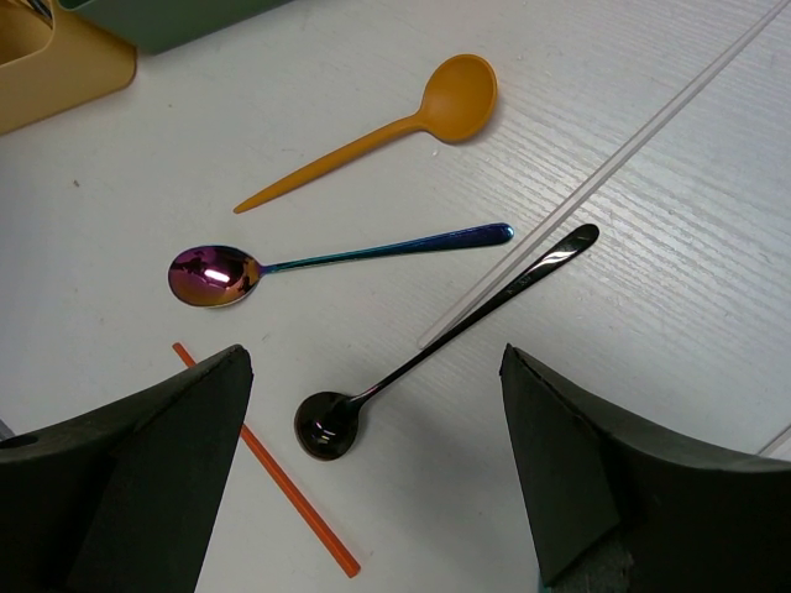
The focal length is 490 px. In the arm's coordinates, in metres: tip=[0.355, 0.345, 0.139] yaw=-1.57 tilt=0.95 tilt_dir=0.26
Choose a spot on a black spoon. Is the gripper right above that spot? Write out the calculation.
Black spoon: pixel (457, 328)
Spot straight below the gripper: (461, 339)
Gap right in the picture ~ -0.001 m
Gap up in the picture ~ 0.006 m
Picture right, in the arm's axes = (cos(yaw), sin(yaw)) = (cos(-1.57), sin(-1.57)) = (0.001, -1.000)
Picture up, in the arm's axes = (-sin(yaw), cos(yaw)) = (1.000, 0.001)
Move = gap right * picture right + gap up * picture up = -0.001 * (0.001, -1.000) + 0.006 * (1.000, 0.001) = (0.006, 0.001) m
Target = tip + move = (0.355, 0.345) + (0.006, 0.001) = (0.361, 0.346) m
Length of the move = sqrt(0.006**2 + 0.001**2) = 0.006 m
Lined up (within 0.02 m)? 0.006 < 0.02, so yes
